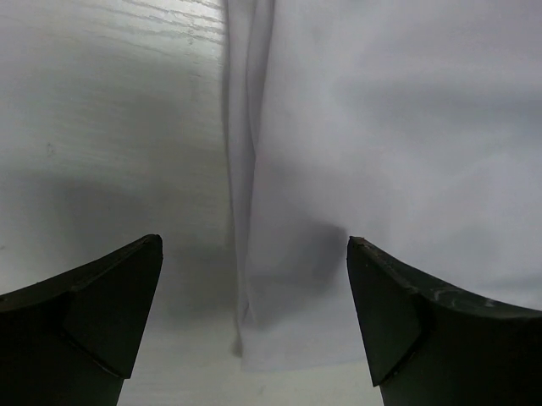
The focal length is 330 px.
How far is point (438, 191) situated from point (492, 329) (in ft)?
0.484

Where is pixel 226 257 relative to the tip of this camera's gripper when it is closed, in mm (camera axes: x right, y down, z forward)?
(-15, 11, 27)

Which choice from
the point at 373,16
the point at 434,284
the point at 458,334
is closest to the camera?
the point at 458,334

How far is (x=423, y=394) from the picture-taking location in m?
0.079

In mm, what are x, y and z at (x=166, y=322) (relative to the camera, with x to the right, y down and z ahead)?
(-55, 65, 185)

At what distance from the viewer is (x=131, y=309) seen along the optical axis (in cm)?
11.7

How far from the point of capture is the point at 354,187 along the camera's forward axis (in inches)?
6.75

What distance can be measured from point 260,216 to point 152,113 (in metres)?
0.071

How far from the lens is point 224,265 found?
17.8 centimetres

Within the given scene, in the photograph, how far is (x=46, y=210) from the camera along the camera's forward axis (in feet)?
0.481

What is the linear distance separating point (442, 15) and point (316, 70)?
0.061 meters

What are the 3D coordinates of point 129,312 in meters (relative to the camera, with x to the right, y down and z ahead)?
(-0.047, 0.037, 0.115)

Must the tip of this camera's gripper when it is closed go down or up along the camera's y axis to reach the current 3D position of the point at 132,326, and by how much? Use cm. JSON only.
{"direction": "down", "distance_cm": 2.7}

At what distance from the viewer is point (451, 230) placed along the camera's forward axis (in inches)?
7.75

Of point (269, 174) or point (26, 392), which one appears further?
point (269, 174)

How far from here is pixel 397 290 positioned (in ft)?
0.298

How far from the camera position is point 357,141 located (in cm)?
16.3

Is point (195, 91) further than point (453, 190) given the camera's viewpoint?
No

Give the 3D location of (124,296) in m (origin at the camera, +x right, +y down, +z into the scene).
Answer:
(-0.047, 0.031, 0.112)

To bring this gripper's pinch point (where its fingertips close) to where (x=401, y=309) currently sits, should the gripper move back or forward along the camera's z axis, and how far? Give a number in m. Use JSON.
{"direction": "back", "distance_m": 0.061}

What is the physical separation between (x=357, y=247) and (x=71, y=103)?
12.8cm

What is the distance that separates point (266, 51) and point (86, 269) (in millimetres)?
109

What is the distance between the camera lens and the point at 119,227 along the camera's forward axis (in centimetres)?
15.7

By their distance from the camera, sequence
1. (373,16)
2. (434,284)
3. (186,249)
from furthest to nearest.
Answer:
(186,249) > (373,16) > (434,284)

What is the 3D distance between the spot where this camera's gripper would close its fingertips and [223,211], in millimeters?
26

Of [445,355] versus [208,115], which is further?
[208,115]

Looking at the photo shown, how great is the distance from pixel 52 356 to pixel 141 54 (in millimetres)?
110
